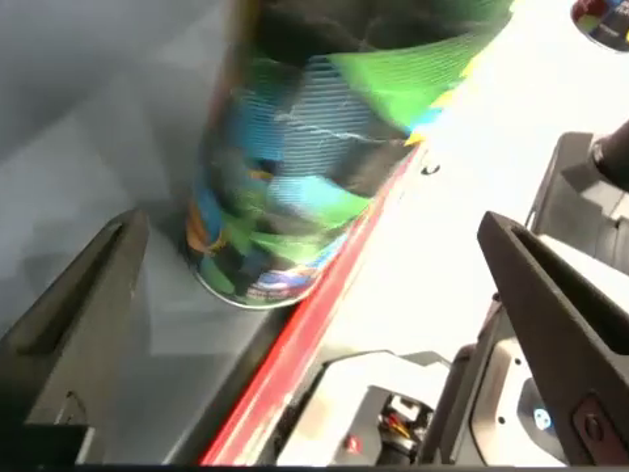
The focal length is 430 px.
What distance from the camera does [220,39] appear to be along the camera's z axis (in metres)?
0.25

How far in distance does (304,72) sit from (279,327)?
0.12 meters

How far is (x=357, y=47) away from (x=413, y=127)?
1.02 inches

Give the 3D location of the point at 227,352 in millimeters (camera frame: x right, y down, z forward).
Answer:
(-35, 47, 171)

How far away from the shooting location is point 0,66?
8.05 inches

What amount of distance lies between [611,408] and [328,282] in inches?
5.10

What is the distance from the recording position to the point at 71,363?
0.07 m

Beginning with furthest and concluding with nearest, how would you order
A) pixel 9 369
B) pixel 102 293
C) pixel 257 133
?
pixel 257 133
pixel 102 293
pixel 9 369

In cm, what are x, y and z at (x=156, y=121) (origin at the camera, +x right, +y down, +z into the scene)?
(-8.0, -5.8, 21.3)

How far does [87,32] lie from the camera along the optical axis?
0.747ft

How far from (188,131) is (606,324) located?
189mm

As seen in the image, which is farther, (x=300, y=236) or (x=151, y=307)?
(x=151, y=307)

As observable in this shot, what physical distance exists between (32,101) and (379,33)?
19.0 centimetres

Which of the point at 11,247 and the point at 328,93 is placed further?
the point at 11,247

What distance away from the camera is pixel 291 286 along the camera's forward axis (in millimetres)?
168

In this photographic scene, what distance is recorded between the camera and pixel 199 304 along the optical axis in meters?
0.18

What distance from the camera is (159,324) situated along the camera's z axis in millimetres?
169

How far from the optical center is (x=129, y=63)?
0.23 metres

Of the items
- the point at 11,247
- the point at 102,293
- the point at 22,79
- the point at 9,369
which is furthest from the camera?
the point at 22,79

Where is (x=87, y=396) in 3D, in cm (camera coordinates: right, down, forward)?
(-4.5, 3.2, 8.2)

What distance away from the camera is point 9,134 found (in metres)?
0.19

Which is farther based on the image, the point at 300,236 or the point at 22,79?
the point at 22,79

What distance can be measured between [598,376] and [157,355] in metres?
0.14
